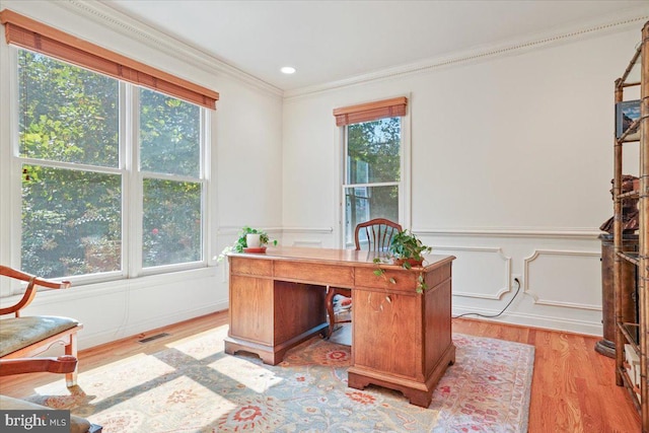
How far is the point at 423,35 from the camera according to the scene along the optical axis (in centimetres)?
323

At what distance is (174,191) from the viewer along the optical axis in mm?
3428

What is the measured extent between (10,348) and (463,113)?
153 inches

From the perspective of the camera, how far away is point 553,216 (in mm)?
3150

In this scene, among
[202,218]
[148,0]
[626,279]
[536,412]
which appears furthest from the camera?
[202,218]

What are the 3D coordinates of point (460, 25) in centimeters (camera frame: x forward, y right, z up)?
(305, 120, 168)

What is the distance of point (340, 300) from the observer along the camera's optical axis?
3.43 meters

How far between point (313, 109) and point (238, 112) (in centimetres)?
98

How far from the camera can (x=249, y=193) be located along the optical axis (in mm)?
4234

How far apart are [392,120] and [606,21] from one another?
2001 millimetres

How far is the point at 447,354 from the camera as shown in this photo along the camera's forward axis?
2.28 meters

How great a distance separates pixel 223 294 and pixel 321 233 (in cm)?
140

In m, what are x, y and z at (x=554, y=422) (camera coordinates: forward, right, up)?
(1.74, 1.15, -1.03)

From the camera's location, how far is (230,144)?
13.0 ft

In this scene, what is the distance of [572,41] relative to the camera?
3.09 m

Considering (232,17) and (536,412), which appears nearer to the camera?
(536,412)

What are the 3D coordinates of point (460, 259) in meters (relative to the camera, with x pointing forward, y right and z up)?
(3.58, 1.41, -0.44)

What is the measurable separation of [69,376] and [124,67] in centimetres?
239

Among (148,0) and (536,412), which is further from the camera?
(148,0)

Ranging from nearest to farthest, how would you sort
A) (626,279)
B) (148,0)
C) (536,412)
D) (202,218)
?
(536,412) < (626,279) < (148,0) < (202,218)

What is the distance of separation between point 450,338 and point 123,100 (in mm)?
3239

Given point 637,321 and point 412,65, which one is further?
point 412,65

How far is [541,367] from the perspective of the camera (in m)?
2.36
